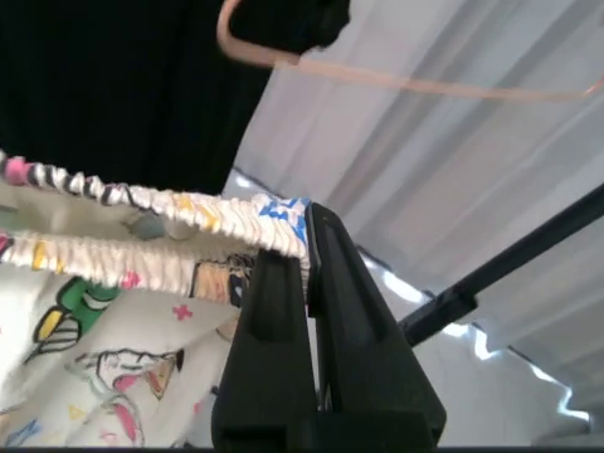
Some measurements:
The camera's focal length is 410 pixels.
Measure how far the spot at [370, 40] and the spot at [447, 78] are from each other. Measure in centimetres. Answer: around 20.0 cm
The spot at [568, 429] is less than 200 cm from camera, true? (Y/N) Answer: Y
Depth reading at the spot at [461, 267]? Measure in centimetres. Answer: around 138.7 cm
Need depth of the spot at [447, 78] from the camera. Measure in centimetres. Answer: around 97.7 cm
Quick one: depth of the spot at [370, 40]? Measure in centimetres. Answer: around 98.1 cm
